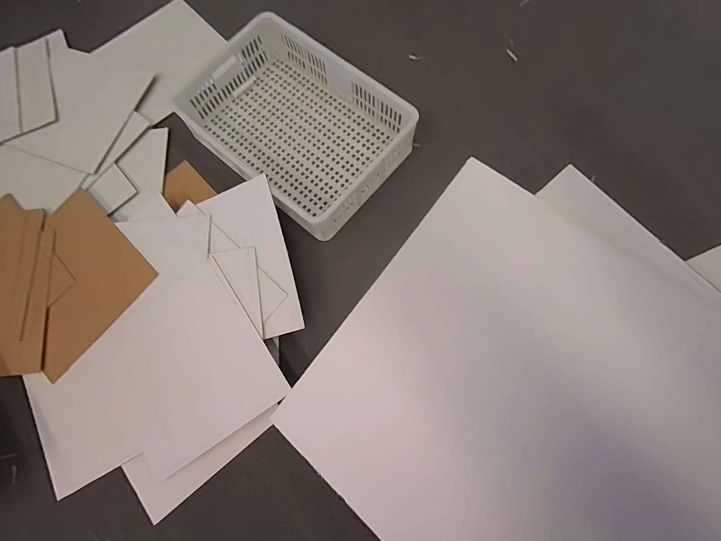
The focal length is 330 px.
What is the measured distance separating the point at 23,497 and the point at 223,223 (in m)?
0.865

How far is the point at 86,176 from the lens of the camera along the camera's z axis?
37.80 inches

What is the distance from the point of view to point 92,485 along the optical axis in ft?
2.554

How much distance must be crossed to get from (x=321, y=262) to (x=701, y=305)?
746 millimetres

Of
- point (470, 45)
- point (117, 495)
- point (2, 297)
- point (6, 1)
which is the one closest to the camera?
point (117, 495)

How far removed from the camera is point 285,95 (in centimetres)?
105.8

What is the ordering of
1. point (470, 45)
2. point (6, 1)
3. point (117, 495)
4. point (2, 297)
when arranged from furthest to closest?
point (6, 1), point (470, 45), point (2, 297), point (117, 495)

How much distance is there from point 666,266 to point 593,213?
0.075 meters

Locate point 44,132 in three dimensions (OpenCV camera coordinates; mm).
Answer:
(-955, -416, 989)

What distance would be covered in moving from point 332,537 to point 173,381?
0.532 m

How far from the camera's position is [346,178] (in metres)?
0.970

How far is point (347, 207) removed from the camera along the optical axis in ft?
2.989

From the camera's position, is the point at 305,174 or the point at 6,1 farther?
the point at 6,1

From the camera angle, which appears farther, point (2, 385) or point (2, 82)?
point (2, 82)

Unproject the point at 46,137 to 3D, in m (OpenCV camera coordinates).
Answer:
(-0.945, -0.400, 0.985)

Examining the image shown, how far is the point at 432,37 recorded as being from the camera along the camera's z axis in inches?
40.51

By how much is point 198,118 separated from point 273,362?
0.741m

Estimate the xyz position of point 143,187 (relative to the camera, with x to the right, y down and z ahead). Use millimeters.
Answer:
(-638, -244, 969)

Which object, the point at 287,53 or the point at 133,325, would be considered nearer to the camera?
the point at 133,325

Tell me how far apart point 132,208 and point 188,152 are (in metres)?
0.231

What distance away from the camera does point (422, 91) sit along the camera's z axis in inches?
43.97

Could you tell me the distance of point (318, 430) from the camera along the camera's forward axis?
41.1 centimetres

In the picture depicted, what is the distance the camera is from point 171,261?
0.867m
